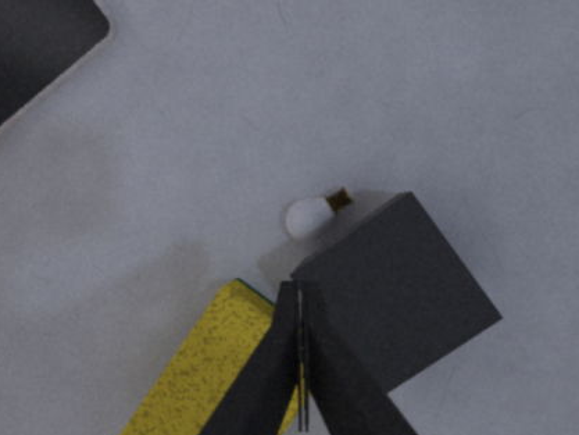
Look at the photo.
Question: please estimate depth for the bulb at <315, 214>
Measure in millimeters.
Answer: Around 278 millimeters.

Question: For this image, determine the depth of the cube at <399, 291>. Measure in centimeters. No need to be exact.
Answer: Around 23 centimeters.

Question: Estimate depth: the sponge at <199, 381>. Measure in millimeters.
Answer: Roughly 277 millimeters.

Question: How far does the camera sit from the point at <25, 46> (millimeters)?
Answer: I'd say 309 millimeters.

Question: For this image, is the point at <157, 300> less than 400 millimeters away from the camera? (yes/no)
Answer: yes

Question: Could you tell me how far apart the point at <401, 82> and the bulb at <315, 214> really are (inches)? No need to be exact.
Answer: About 3 inches.

